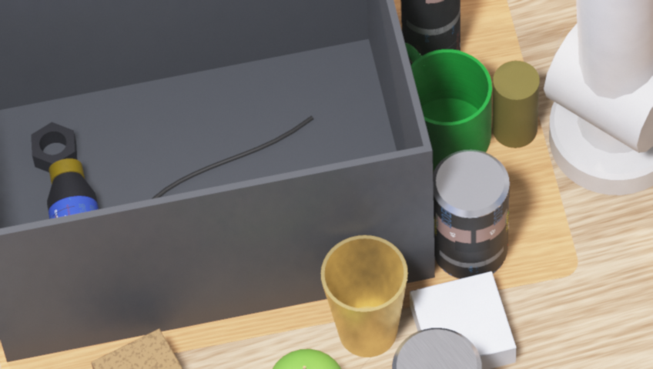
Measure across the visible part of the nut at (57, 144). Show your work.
True span ≈ 4.0 cm
Opposite edges: (31, 151), (76, 140)
Span in the image = √((76 - 31)² + (151 - 140)²) = 46 px
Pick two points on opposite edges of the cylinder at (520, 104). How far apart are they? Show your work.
True span ≈ 3.9 cm
Opposite edges: (493, 104), (537, 104)
Span in the image = 537 - 493 = 44 px
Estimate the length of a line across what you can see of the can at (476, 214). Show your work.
True span ≈ 6.4 cm
Opposite edges: (433, 214), (508, 214)
Span in the image = 508 - 433 = 75 px
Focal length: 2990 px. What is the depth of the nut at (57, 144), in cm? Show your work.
Distance = focal length × true span / span in the image = 2990 × 4.0 / 46 = 260.0 cm
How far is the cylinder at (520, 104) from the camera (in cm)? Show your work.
Distance = focal length × true span / span in the image = 2990 × 3.9 / 44 = 265.0 cm
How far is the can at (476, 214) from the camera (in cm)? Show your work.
Distance = focal length × true span / span in the image = 2990 × 6.4 / 75 = 255.1 cm
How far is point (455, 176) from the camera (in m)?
2.530
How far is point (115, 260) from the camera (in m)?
2.480
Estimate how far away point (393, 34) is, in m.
2.505
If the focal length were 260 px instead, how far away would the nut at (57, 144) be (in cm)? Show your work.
Distance = focal length × true span / span in the image = 260 × 4.0 / 46 = 22.6 cm
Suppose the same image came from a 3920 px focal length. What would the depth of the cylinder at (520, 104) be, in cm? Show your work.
Distance = focal length × true span / span in the image = 3920 × 3.9 / 44 = 347.5 cm
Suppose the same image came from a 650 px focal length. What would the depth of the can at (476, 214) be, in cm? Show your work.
Distance = focal length × true span / span in the image = 650 × 6.4 / 75 = 55.5 cm
